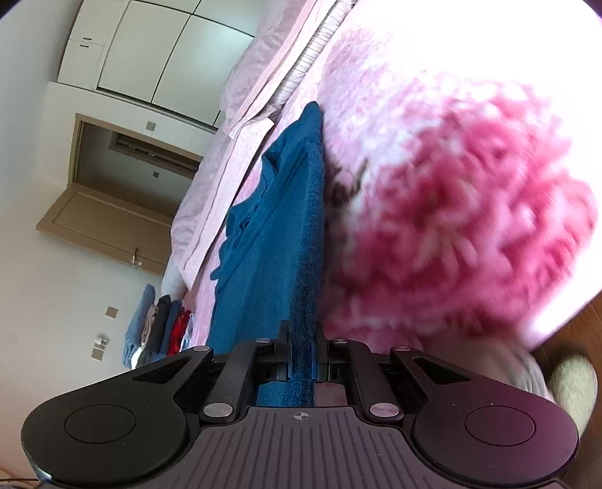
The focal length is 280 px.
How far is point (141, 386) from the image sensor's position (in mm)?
58

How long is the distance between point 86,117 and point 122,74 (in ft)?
1.849

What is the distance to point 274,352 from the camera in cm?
9.7

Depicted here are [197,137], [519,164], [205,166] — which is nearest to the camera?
[519,164]

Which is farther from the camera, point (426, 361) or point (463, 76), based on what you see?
point (463, 76)

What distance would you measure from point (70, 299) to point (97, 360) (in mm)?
567

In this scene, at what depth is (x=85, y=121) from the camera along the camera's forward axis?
82.51 inches

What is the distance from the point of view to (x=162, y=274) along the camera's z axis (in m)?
2.329

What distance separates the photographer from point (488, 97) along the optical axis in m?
0.162

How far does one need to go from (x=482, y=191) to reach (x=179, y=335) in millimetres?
1009

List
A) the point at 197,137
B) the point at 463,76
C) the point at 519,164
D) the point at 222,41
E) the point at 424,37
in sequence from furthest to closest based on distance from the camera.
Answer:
the point at 197,137 > the point at 222,41 > the point at 424,37 > the point at 463,76 > the point at 519,164

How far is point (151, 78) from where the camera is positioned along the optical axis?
188.5 cm

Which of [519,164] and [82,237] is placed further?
[82,237]

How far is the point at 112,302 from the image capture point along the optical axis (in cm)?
192.5

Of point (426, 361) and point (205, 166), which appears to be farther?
point (205, 166)

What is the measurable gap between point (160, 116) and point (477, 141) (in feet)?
8.572

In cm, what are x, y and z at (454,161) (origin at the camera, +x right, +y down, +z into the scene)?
(11.6, -6.4, 18.6)

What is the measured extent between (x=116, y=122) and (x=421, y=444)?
289.8 cm

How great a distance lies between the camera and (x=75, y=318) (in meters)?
1.611

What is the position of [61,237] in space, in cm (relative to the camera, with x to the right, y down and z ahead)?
(-215.8, -10.1, 186.2)

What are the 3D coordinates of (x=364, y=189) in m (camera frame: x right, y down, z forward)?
(0.065, -0.057, 0.283)

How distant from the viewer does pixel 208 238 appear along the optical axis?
1059mm

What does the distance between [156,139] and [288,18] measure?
2.027 metres
